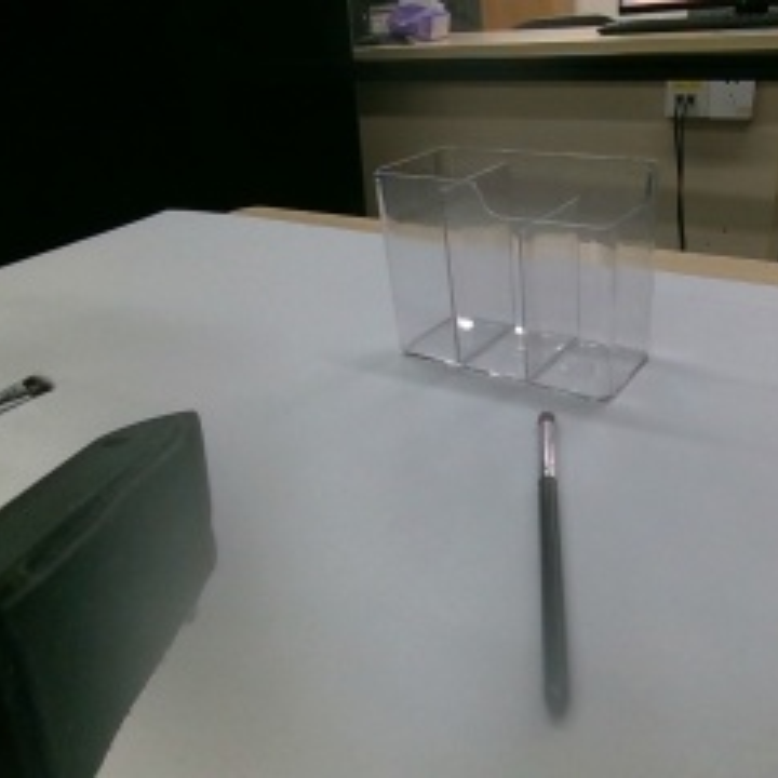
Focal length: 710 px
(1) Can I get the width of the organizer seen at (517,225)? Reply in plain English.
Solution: In reality, the organizer seen at (517,225) is 0.131 metres wide.
